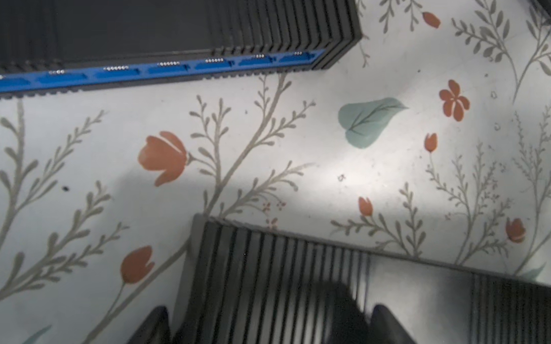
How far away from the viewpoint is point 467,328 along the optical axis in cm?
10.9

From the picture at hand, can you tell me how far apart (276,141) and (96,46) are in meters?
0.066

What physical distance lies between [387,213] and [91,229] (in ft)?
0.349

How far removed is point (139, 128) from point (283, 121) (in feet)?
0.169

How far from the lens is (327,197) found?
0.132m

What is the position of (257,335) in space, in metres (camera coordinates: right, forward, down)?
(-0.005, 0.091, 0.038)

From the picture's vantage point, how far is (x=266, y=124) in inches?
4.97

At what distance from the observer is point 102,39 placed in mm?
85

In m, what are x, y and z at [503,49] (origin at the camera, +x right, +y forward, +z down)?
(0.113, 0.166, -0.057)

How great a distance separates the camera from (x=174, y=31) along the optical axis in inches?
3.60

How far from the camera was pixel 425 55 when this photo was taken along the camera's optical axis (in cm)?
15.1

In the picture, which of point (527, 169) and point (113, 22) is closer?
point (113, 22)

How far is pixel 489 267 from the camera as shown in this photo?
0.503 feet

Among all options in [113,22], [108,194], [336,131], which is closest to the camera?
[113,22]

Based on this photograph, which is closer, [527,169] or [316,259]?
[316,259]

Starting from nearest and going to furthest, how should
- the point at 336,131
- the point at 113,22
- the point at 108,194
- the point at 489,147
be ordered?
the point at 113,22, the point at 108,194, the point at 336,131, the point at 489,147

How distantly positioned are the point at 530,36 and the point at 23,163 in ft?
0.753

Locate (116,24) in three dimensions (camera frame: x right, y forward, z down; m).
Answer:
(-0.043, 0.087, -0.037)

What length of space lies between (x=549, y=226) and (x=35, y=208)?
0.210 metres

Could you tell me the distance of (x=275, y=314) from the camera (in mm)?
92

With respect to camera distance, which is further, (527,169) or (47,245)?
(527,169)

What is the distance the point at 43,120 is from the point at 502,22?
205mm

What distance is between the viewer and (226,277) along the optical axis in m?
0.090
